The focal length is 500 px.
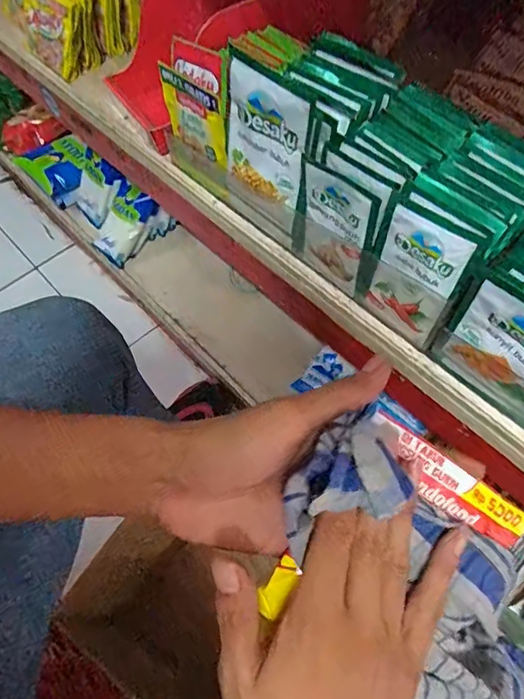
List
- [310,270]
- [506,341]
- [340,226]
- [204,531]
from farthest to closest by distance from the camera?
[310,270] → [340,226] → [506,341] → [204,531]

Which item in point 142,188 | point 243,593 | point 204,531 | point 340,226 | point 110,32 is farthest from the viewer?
point 142,188

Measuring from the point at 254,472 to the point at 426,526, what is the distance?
10.7 centimetres

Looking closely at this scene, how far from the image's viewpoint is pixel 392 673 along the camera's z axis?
0.792ft

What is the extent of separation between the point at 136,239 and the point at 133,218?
0.125ft

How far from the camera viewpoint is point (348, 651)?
235mm

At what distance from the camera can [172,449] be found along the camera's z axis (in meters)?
0.250

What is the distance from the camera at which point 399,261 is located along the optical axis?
1.079ft

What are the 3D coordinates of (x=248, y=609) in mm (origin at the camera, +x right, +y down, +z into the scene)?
(-6, 122, 234)

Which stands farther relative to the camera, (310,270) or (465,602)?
(310,270)

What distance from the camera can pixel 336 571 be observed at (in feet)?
0.793

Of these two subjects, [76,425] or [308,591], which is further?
[76,425]

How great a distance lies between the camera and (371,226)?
327 millimetres

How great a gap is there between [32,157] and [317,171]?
919 mm

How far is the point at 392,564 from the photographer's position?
9.96 inches

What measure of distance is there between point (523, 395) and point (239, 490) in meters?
0.192

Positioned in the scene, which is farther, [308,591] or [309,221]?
[309,221]

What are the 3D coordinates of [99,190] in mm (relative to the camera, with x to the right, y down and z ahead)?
(-330, -322, 1009)

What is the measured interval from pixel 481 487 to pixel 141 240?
0.812m

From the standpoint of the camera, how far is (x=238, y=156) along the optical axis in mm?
388

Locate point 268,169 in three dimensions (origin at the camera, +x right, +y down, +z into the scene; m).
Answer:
(0.005, -0.134, 0.371)

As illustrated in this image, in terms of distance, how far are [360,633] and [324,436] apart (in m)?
0.095

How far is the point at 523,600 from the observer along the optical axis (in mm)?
583
